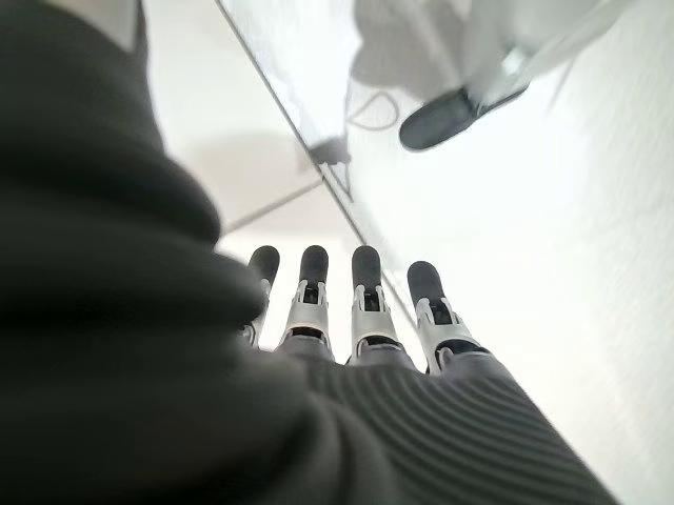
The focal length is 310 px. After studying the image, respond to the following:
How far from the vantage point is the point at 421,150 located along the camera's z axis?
509 mm

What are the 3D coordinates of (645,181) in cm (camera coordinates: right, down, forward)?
(47.5, -10.6, 43.4)

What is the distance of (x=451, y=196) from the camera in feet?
1.741

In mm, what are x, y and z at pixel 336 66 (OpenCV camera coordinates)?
(42, -314, 518)

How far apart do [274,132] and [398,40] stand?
0.808 ft

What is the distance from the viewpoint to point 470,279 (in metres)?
0.568

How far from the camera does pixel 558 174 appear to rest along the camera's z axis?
0.475 meters

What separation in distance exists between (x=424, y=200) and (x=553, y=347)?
357 millimetres

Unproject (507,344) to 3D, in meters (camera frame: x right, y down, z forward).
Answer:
(0.368, 0.167, 0.587)

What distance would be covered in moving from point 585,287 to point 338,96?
52.3 cm

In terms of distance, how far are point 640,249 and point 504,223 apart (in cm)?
19.4

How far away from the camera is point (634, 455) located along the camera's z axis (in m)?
0.564

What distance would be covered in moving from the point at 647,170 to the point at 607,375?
0.356m

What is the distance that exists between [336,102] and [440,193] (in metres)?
0.236

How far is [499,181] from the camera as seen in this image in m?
0.503

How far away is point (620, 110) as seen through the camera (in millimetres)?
419

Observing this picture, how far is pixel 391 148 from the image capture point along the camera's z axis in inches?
21.04

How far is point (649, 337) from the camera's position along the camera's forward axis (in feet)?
1.647
